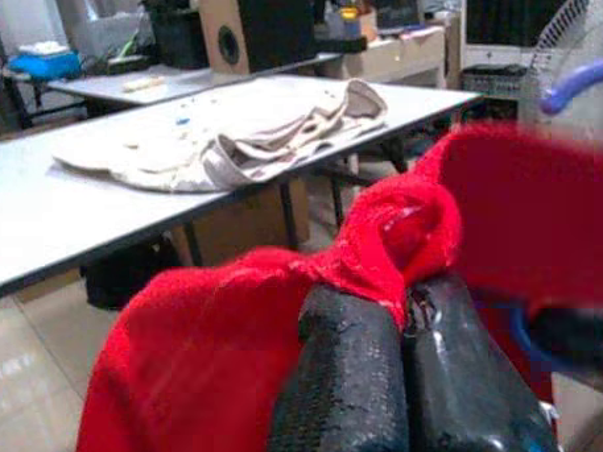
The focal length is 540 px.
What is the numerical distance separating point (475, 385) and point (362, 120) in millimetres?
952

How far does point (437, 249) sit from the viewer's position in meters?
0.082

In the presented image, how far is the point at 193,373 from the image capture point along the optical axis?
12.5 cm

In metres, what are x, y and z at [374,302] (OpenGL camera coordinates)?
(0.010, -0.011, -0.073)

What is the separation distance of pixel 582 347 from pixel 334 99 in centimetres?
86.1

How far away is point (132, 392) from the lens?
13.7 centimetres

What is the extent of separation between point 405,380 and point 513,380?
0.013 m

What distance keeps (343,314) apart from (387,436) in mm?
18

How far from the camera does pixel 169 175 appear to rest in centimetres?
77.8

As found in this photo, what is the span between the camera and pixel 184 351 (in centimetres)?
12.8

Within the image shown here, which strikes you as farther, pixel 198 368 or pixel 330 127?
pixel 330 127

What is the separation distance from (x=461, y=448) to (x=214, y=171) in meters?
0.705

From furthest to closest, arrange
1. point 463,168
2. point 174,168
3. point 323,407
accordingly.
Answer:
1. point 174,168
2. point 463,168
3. point 323,407

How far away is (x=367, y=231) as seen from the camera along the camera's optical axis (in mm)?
83

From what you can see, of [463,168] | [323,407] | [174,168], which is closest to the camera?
[323,407]

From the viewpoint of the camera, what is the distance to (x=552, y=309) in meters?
0.123

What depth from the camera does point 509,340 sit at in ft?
0.414

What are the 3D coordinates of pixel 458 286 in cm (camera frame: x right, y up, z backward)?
(2.4, -0.9, -7.9)

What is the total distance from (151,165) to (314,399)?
2.597ft

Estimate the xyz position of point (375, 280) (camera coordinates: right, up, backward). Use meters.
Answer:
(0.011, -0.008, -0.075)

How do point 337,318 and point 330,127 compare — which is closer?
point 337,318

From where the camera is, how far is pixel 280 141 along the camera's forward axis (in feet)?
2.775

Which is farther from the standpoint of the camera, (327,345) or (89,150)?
(89,150)
